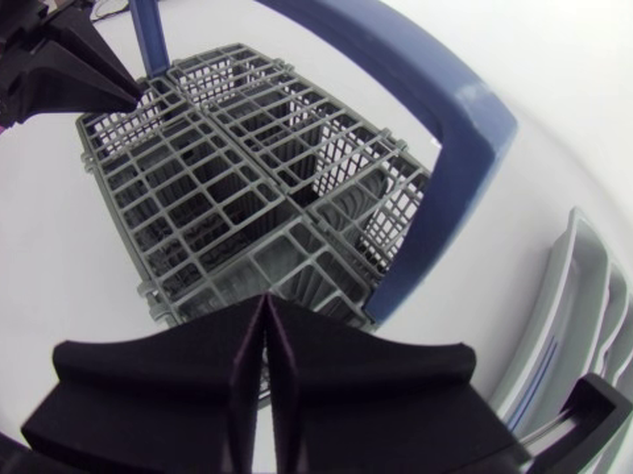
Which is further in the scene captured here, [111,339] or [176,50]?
[176,50]

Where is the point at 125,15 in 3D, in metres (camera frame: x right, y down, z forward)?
(-0.484, -0.601, 0.514)

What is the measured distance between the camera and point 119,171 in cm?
14.1

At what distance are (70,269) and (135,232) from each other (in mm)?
177

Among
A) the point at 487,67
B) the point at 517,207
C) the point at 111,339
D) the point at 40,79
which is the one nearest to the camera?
the point at 40,79

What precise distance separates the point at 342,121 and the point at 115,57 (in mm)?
154

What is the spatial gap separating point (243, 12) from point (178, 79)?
501 mm

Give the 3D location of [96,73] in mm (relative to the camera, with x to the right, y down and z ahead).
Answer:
(-125, -97, 121)

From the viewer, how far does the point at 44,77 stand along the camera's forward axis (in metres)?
0.093

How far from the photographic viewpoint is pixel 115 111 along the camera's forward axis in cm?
14.2

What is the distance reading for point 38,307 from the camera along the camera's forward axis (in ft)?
0.623

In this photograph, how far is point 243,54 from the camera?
0.646ft

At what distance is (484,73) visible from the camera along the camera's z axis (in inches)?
17.74

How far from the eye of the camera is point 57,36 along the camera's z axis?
0.330ft

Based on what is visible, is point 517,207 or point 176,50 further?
point 176,50

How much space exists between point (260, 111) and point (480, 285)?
0.251m

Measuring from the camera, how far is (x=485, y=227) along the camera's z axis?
0.297 meters

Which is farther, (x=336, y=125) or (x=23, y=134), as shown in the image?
(x=23, y=134)

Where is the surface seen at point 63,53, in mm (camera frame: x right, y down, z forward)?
(-136, -104, 98)

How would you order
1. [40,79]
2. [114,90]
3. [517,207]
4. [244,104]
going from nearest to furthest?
[40,79], [114,90], [244,104], [517,207]

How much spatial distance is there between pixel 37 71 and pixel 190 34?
18.43 inches

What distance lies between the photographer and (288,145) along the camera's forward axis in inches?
6.36

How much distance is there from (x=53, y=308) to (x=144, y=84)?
0.722 ft
